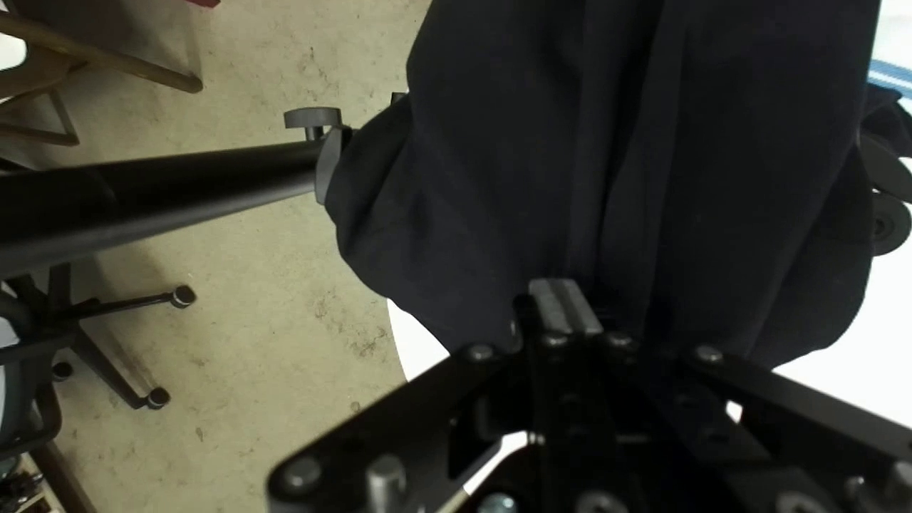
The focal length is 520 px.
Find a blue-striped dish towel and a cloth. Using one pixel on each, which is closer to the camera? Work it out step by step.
Blue-striped dish towel: pixel (891, 63), depth ≈ 34.3 cm
Cloth: pixel (546, 189), depth ≈ 19.7 cm
Comparison: 19.7 < 34.3
Closer to the camera: cloth
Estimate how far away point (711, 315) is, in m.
0.168
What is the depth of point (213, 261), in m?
1.482
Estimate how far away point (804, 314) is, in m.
0.186
